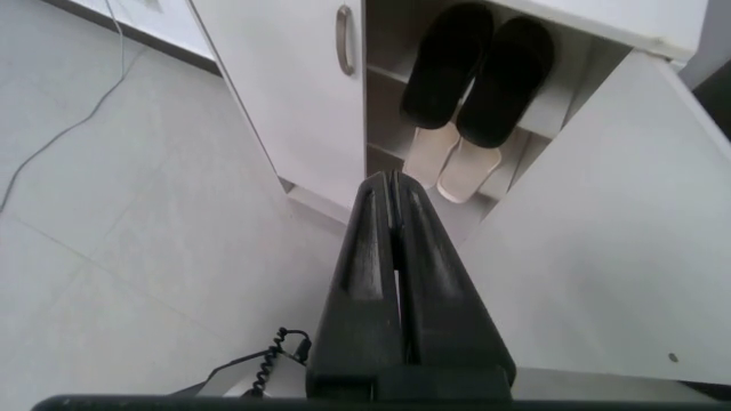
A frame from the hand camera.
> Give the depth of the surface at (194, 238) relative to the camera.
966 mm
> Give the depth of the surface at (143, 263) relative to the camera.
964 mm
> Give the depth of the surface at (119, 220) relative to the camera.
1011 mm
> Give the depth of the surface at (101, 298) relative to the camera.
946 mm
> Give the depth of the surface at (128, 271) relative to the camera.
962 mm
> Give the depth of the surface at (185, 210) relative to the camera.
996 mm
